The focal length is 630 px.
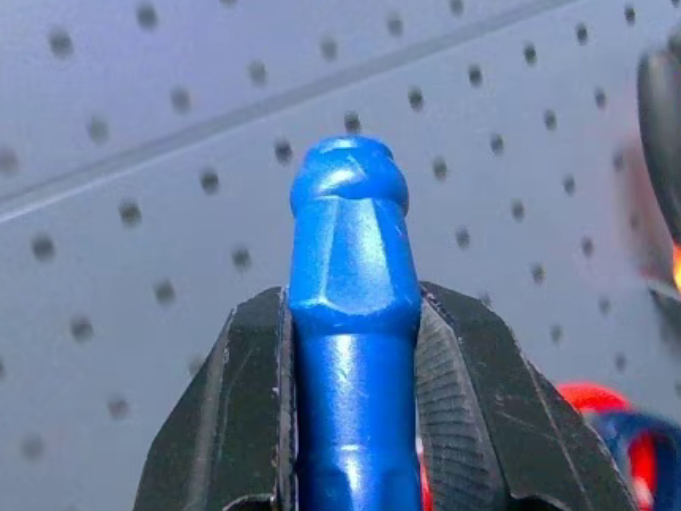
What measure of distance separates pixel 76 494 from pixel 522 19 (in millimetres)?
218

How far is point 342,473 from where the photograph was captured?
0.270 ft

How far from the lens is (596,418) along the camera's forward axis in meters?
0.203

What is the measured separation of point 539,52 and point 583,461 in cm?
19.7

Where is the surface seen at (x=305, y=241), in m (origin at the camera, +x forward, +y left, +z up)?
(0.099, 0.006, 0.002)

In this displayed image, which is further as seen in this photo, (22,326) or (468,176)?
(468,176)

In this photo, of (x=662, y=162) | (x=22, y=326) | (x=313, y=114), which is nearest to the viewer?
(x=22, y=326)

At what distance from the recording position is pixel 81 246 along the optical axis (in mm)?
174

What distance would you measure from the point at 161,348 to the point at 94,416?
2.8 cm

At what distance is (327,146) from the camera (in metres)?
0.108

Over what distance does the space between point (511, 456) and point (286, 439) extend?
23 millimetres

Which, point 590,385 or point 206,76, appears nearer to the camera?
point 206,76

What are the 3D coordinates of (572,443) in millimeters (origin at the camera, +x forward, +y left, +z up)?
(67, -24, -20)

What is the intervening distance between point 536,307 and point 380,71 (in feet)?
0.347

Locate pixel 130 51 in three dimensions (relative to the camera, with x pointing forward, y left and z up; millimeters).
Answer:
(175, 61, 60)

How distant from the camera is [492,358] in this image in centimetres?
7.7

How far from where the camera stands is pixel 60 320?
173mm

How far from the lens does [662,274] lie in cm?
26.1

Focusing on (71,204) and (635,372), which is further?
(635,372)

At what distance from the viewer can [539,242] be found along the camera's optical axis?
237 mm

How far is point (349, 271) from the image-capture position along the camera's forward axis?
93 millimetres

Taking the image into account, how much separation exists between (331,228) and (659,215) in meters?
0.207

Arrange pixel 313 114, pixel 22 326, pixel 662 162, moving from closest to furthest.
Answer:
1. pixel 22 326
2. pixel 313 114
3. pixel 662 162
